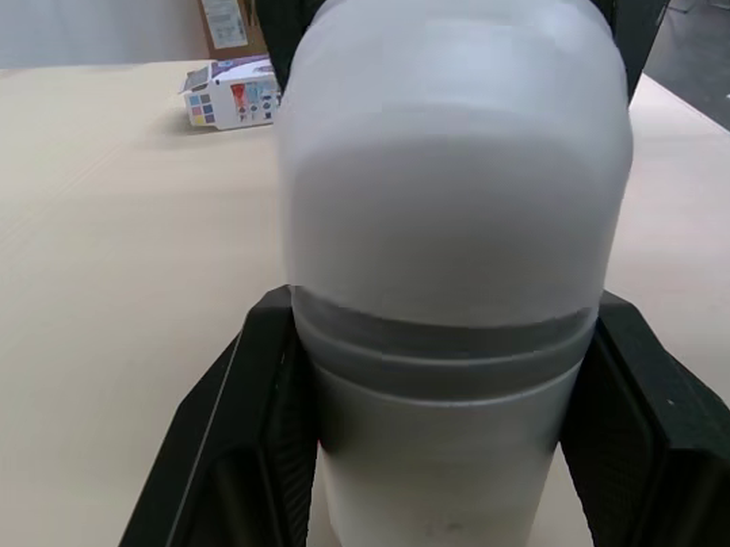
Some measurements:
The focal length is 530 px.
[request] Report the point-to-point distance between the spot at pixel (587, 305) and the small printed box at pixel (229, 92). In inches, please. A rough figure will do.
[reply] 14 in.
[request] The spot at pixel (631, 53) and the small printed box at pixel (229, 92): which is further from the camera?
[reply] The small printed box at pixel (229, 92).
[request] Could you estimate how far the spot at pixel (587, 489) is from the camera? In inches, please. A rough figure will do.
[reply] 3 in.
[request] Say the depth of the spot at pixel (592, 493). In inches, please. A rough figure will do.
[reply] 3 in.
